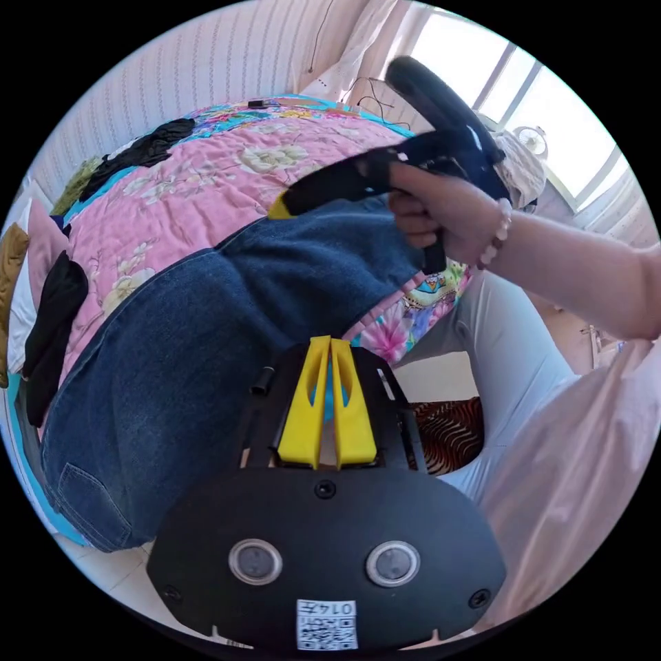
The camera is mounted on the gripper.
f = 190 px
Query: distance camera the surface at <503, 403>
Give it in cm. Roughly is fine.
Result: 20
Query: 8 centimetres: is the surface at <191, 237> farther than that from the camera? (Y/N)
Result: Y
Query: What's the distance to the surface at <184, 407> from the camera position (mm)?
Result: 136
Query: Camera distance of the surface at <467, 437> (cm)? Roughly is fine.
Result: 23
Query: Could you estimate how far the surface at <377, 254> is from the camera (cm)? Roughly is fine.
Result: 23
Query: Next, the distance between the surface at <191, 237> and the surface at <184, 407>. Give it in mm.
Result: 200
